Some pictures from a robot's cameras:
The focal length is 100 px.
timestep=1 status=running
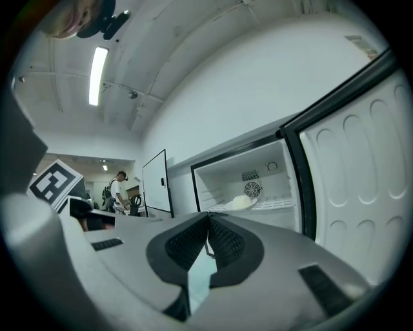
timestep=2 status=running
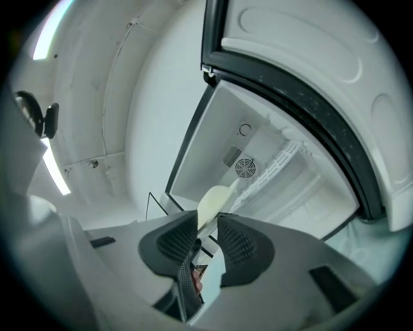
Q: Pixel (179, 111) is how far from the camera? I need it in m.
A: 0.81 metres
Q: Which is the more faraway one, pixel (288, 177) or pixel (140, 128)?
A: pixel (140, 128)
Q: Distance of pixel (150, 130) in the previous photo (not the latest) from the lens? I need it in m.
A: 2.32 metres
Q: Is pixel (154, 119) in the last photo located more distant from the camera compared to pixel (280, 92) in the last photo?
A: yes
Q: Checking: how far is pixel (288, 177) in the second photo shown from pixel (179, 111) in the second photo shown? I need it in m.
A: 0.92 metres
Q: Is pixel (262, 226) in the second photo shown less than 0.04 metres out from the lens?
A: no
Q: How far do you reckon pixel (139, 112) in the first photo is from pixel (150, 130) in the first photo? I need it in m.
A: 0.55 metres
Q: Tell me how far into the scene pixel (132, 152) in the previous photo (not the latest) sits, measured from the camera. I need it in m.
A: 2.61 metres
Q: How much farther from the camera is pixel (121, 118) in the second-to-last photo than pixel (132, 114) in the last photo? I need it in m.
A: 0.90 metres
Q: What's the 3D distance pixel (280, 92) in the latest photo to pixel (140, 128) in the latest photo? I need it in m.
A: 1.61 metres
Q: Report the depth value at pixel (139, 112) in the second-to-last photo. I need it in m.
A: 2.06 metres
